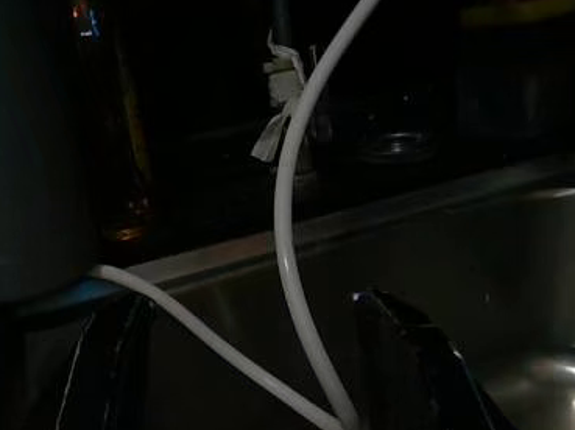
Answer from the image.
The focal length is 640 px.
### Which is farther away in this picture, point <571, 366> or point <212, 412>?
point <571, 366>

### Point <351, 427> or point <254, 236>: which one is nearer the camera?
point <351, 427>

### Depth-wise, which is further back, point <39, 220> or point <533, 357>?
point <533, 357>

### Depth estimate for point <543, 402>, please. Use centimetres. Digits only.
54.0

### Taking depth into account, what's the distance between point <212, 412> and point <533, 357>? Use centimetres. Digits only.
28.1

